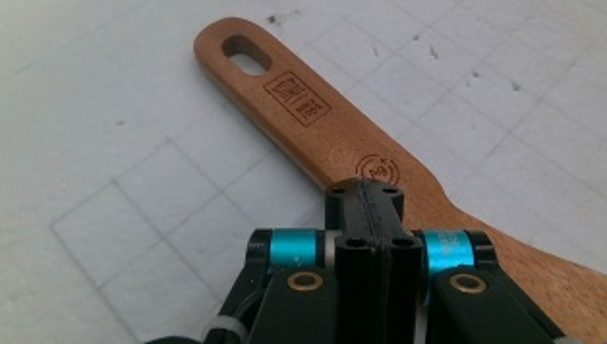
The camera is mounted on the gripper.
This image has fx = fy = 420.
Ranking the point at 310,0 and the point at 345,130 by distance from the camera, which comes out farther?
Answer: the point at 310,0
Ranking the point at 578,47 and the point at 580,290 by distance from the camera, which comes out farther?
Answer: the point at 578,47
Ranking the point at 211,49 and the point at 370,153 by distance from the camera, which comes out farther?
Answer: the point at 211,49
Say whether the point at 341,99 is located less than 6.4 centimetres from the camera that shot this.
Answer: no
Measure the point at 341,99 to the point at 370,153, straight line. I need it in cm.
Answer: 2.1 centimetres
